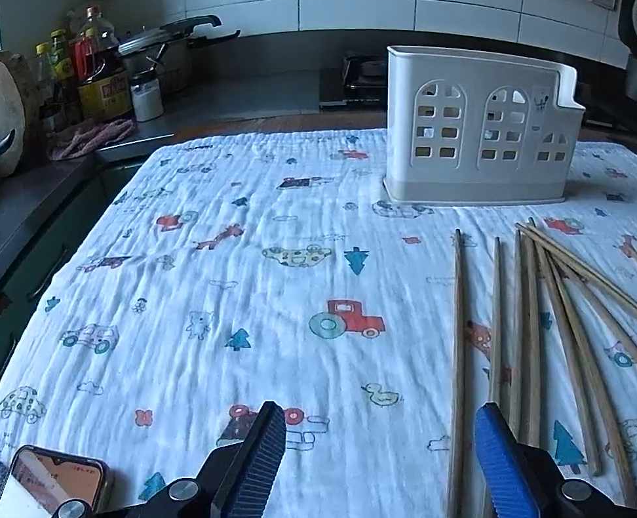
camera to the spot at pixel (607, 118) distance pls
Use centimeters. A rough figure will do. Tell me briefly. Depth: 77 cm.
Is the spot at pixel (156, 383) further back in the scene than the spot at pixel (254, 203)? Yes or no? No
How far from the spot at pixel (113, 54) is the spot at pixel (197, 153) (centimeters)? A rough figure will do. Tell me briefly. 50 cm or so.
